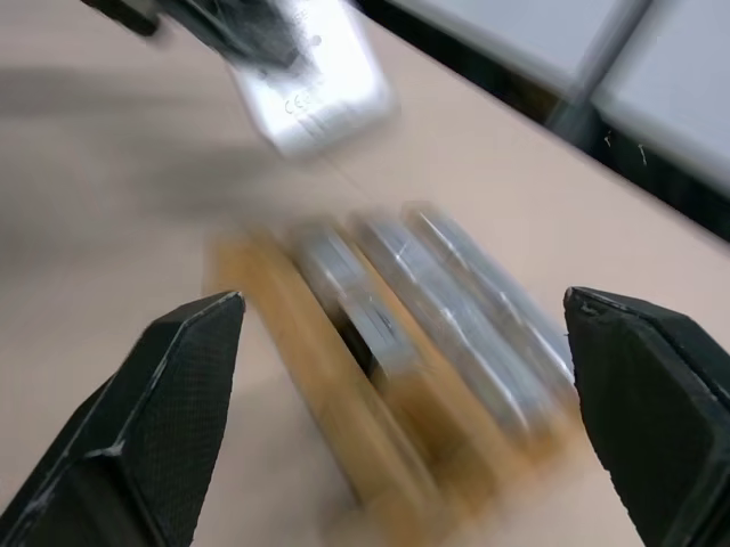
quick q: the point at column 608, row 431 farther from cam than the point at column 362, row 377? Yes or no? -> no
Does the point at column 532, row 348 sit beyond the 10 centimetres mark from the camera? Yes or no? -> yes
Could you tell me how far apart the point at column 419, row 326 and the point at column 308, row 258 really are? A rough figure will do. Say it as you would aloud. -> seven centimetres
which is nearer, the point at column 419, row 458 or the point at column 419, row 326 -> the point at column 419, row 458
